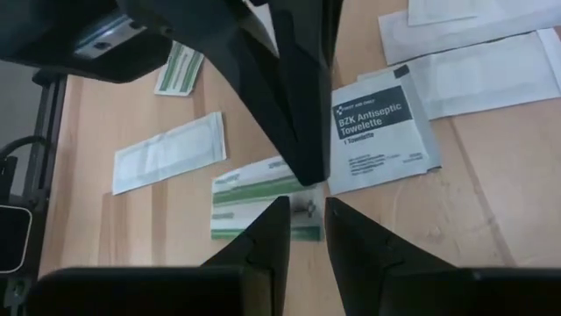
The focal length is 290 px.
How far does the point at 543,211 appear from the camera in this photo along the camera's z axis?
11.2 cm

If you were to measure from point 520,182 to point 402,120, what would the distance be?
54 mm

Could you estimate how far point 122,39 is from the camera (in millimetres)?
110

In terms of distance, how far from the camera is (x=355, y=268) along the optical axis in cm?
7.5

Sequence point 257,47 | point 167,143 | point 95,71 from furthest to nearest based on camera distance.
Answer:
point 167,143 → point 95,71 → point 257,47

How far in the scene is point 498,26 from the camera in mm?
141

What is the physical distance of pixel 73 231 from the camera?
0.201m

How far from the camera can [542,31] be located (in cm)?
13.3

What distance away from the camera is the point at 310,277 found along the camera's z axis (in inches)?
5.33

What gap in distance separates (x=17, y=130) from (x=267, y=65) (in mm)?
275

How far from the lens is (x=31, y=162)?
232 mm

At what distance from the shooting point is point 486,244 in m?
0.115

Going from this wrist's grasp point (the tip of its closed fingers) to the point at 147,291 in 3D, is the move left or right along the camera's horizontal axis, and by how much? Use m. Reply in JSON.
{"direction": "left", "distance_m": 0.028}

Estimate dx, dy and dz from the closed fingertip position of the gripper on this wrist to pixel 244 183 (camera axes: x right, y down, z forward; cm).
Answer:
(-3.3, -0.4, 5.5)

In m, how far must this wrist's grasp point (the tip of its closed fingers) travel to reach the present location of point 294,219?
0.040

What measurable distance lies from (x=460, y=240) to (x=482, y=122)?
0.180 ft

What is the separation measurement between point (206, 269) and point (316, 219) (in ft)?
0.365

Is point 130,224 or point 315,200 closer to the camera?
point 315,200

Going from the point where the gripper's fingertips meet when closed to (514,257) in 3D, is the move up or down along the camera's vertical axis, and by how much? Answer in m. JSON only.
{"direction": "down", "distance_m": 0.020}

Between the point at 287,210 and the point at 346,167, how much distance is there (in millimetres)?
61

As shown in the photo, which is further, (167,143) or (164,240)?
(167,143)

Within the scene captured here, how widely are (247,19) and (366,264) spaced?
0.263 ft

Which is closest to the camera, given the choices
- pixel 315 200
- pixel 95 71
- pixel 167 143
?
pixel 95 71

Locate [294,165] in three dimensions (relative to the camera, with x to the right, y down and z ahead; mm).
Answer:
(4, 3, 106)

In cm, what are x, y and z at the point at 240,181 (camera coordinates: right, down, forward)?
(-2.5, 1.3, 16.6)

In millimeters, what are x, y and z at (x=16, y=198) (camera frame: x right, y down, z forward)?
(-194, 29, 205)

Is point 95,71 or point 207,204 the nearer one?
point 95,71
